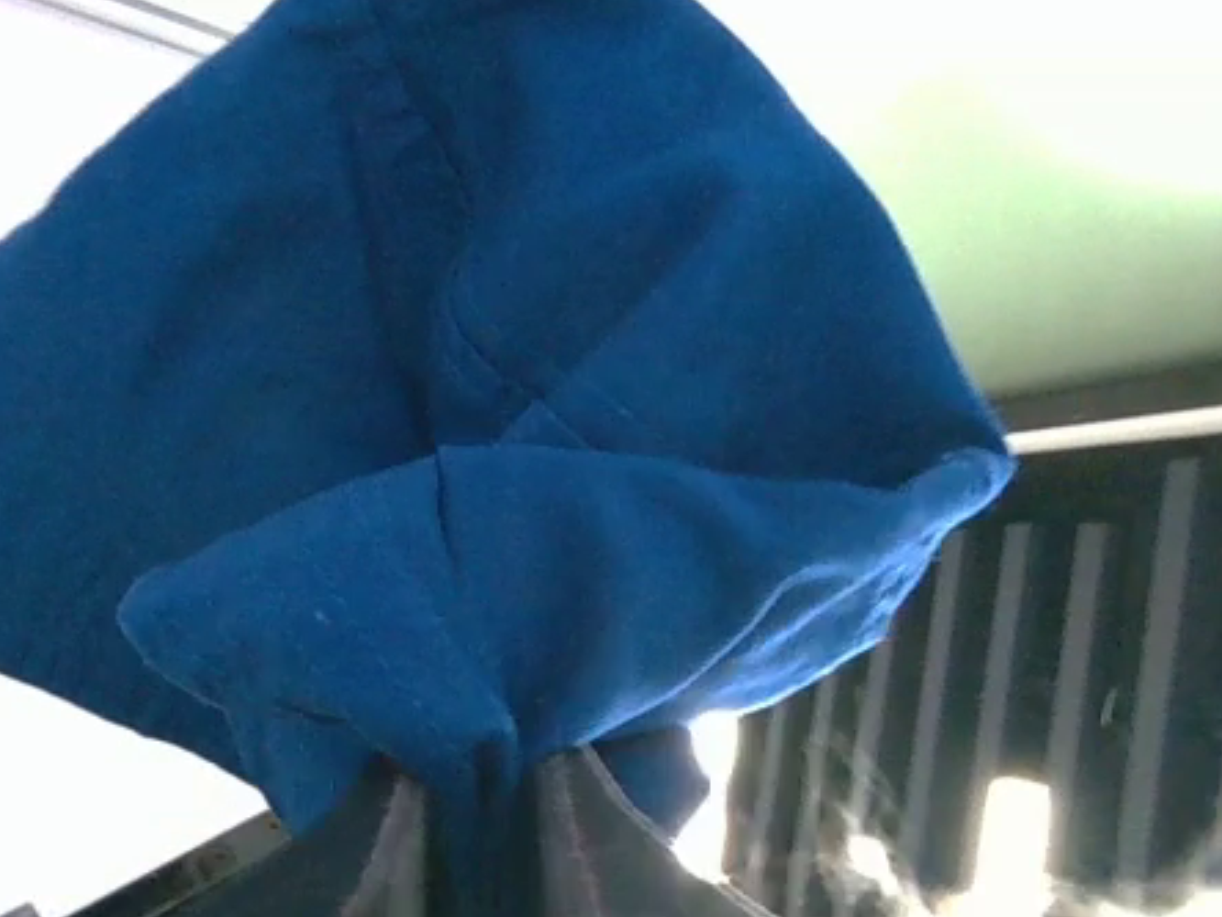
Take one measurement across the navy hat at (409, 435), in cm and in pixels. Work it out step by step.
Actual span: about 13.8 cm
Edge pixels: (132, 728), (759, 67)
Span in pixels = sqrt((759 - 132)^2 + (728 - 67)^2) = 911 px
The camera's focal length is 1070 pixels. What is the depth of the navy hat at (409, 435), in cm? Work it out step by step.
Depth = focal length * actual span / span in pixels = 1070 * 13.8 / 911 = 16.2 cm
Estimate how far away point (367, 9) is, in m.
0.168
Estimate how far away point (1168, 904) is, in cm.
158.3
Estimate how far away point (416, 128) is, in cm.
16.9
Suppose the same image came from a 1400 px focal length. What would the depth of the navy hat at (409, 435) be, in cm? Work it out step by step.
Depth = focal length * actual span / span in pixels = 1400 * 13.8 / 911 = 21.2 cm
